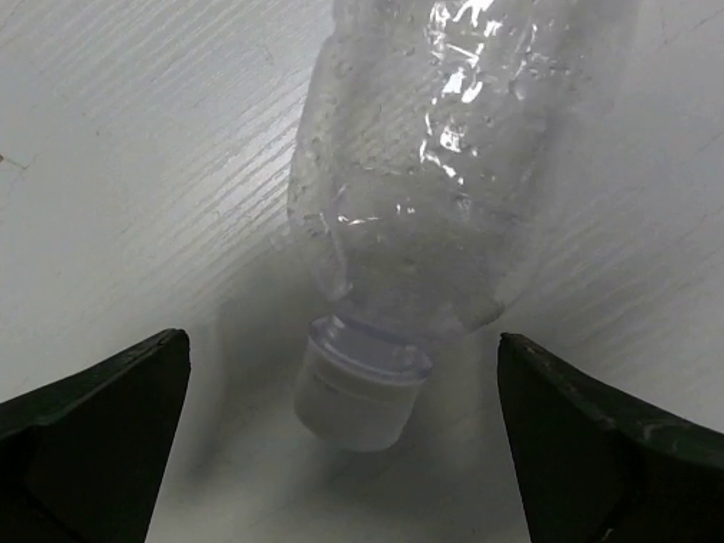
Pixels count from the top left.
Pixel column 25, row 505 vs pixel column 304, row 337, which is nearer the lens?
pixel column 25, row 505
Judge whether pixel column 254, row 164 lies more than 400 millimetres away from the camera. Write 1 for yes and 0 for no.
0
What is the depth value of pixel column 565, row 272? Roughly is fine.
around 165 millimetres
